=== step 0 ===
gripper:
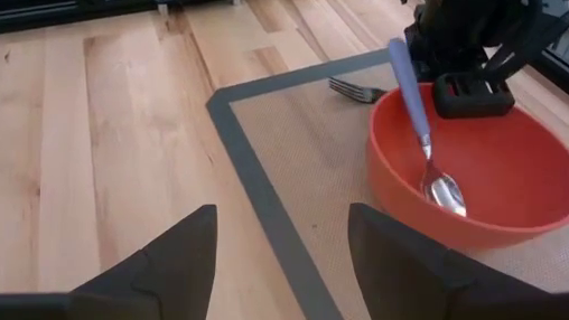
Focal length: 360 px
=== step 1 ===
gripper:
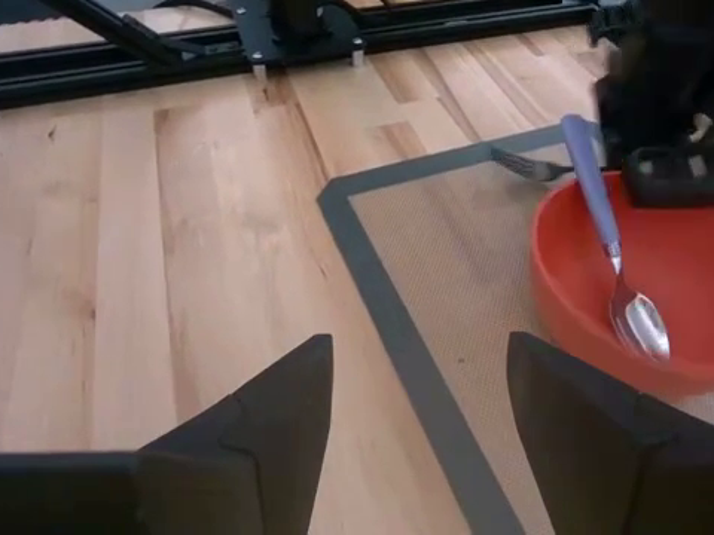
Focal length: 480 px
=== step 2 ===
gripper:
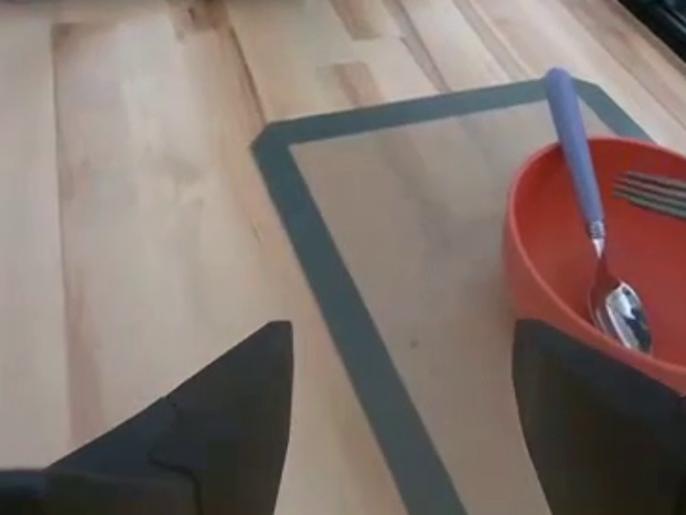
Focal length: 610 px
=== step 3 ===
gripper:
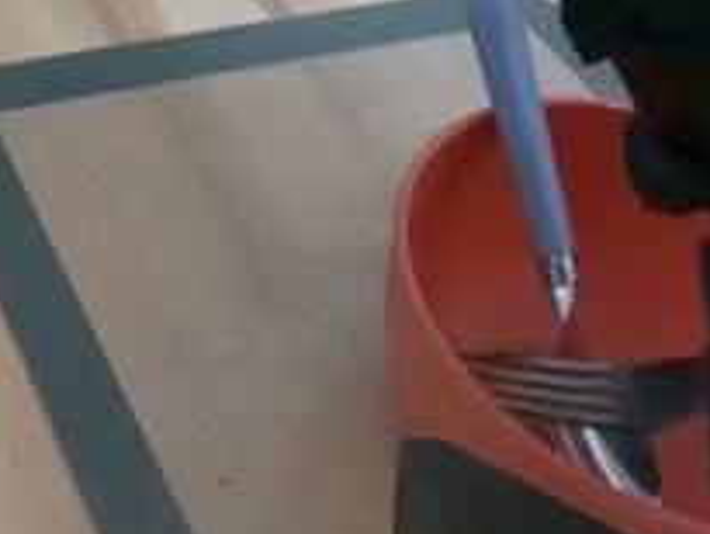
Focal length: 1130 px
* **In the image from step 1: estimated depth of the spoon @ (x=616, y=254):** 11 inches.
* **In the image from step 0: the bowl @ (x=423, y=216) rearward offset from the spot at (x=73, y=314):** 9 inches.
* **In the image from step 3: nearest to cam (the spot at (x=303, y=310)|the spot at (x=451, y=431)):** The spot at (x=451, y=431).
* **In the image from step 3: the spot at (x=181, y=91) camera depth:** 17 inches.
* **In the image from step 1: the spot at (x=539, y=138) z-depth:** 18 inches.
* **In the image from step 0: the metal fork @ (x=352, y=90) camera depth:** 16 inches.
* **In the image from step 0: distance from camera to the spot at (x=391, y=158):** 13 inches.
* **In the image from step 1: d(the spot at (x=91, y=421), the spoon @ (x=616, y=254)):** 13 inches.
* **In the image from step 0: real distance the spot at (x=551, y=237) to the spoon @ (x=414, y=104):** 6 inches.
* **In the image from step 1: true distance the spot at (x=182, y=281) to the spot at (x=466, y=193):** 9 inches.
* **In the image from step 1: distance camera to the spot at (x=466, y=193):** 16 inches.
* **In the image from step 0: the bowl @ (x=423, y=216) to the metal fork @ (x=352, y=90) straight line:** 8 inches.
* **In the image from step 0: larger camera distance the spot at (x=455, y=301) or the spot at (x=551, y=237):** The spot at (x=551, y=237).
